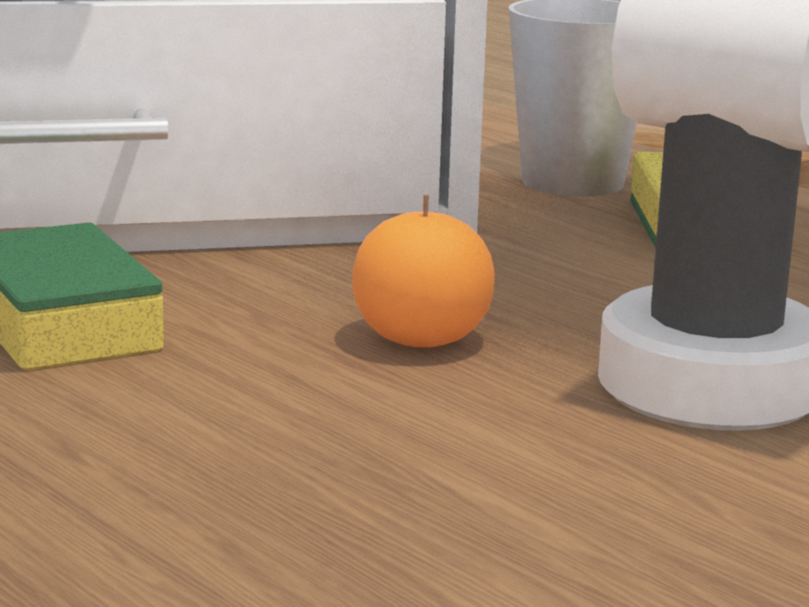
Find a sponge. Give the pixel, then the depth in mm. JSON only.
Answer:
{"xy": [74, 298], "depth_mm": 776}

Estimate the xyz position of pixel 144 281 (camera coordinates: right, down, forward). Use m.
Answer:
(-0.118, -0.010, 0.793)

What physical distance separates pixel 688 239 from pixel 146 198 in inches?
12.60

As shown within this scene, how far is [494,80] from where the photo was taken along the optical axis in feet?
17.169

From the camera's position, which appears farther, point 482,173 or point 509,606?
point 482,173

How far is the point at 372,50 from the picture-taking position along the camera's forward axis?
0.927 metres

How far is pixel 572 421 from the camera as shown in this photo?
0.741 m

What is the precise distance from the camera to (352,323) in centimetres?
84.8

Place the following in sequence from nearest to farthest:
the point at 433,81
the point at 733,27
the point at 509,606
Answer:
the point at 509,606
the point at 733,27
the point at 433,81

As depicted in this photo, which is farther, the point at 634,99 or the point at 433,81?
the point at 433,81

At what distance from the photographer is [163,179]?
92.4 cm

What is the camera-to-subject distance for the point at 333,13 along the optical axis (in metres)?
0.916

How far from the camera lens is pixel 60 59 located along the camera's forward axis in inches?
35.10

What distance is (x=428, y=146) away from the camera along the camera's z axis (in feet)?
3.123

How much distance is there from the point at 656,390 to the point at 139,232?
1.085ft

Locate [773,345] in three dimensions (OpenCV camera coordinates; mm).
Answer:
(155, 18, 735)

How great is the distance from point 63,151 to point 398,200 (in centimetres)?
18.2

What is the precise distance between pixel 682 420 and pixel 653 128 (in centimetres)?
202.3
